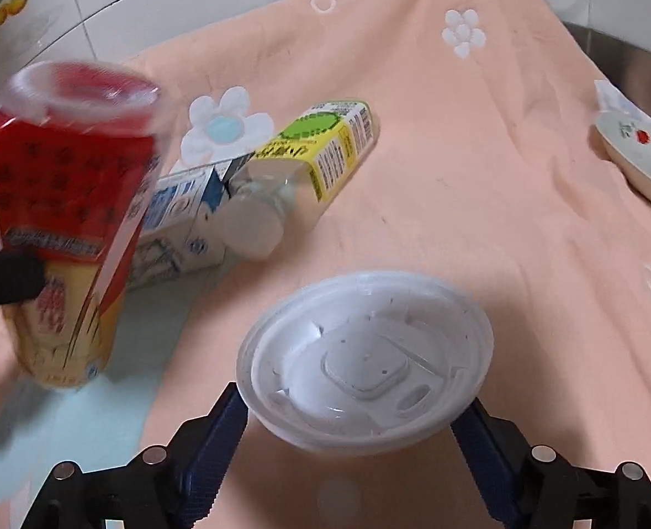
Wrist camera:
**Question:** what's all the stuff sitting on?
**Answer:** Peach cloth with a flower pattern

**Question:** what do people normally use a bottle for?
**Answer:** It's used to hold and carry liquids, usually drinks.

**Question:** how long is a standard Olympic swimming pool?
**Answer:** 50 metres

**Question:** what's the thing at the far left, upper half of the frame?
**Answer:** A red and yellow printed package

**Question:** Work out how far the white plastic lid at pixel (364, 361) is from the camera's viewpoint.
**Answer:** ~0.100 m

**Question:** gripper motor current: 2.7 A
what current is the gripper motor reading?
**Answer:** 2.7 A

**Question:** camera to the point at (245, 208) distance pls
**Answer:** ~0.190 m

